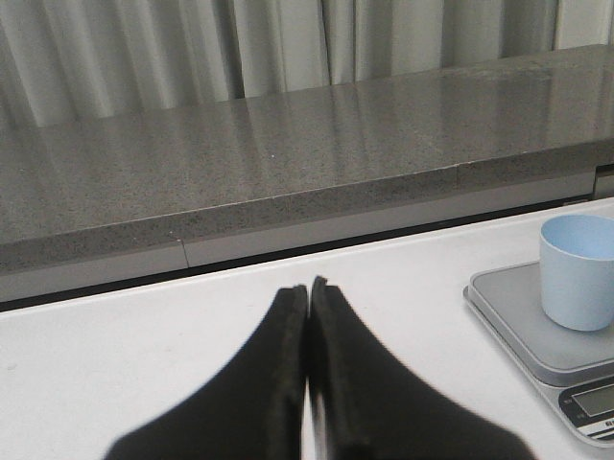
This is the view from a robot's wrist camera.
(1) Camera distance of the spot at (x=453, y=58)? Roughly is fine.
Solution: 49 in.
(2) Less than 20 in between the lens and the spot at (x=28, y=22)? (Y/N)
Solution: N.
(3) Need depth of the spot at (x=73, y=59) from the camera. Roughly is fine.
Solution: 42 in.
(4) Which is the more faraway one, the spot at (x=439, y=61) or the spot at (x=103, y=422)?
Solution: The spot at (x=439, y=61).
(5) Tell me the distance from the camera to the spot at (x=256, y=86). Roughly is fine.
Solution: 46 in.
